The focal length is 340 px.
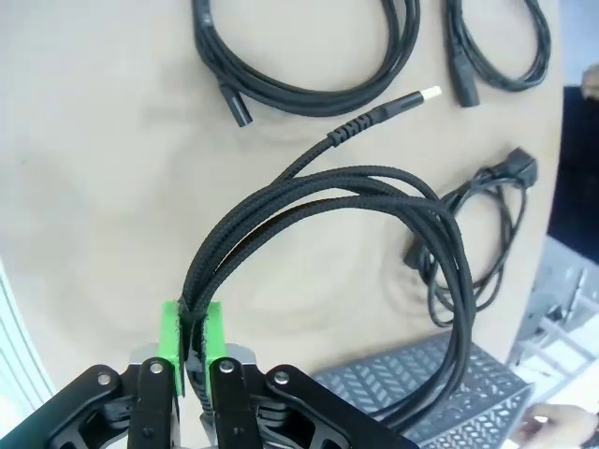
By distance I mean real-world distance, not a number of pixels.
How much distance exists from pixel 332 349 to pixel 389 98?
0.677 feet

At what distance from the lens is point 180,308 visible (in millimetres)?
133

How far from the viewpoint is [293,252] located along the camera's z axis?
261 millimetres

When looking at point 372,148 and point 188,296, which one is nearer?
point 188,296

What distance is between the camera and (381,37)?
0.205 meters

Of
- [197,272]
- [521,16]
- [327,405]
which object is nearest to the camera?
[327,405]

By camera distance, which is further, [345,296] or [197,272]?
[345,296]

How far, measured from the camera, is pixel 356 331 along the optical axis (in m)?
0.275

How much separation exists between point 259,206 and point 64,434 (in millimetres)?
103

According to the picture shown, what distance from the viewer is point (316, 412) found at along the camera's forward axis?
0.279 feet

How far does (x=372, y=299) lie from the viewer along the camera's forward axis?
0.264 meters

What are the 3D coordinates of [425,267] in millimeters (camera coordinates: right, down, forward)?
(97, 24, 240)

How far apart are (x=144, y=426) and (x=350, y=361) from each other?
23.9 cm

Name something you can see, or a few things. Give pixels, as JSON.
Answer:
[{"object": "bundled strands", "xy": [376, 201]}]

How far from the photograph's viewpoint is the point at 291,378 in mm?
98

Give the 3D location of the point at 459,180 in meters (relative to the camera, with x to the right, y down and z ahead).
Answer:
(0.120, -0.040, 0.227)

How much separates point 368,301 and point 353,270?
30 millimetres

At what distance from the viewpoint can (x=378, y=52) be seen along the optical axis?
0.209 metres
